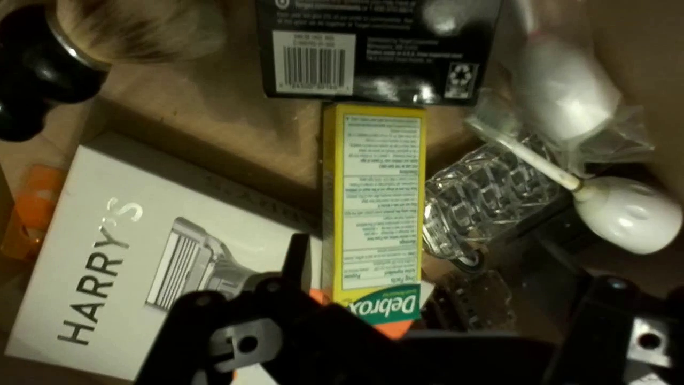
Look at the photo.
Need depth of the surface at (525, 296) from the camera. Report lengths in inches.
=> 9.5 in
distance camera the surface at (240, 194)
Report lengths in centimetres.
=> 20.2 cm
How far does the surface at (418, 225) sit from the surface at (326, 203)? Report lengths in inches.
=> 1.8 in
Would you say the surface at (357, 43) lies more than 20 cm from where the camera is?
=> No
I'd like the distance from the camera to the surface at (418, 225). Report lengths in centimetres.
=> 19.1 cm
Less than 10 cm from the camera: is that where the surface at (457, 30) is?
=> No
